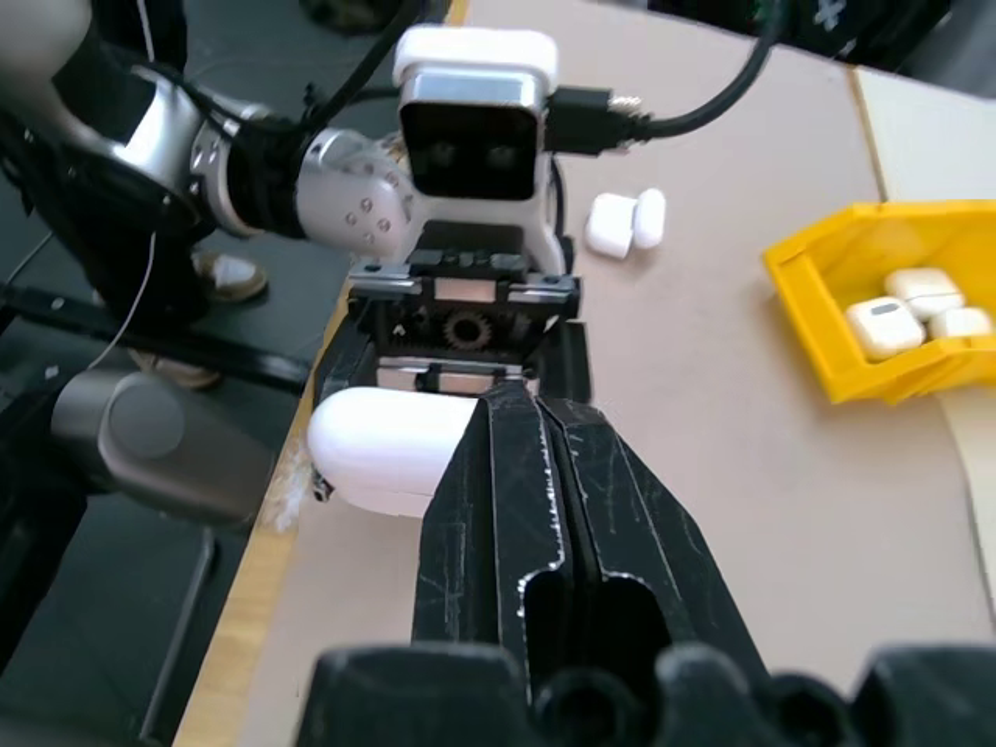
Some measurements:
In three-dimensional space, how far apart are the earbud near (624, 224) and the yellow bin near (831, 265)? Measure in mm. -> 153 mm.
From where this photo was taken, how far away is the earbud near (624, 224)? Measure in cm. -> 42.8 cm.
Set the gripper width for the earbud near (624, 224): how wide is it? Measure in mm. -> 53 mm.
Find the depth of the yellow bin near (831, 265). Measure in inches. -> 17.1 in.
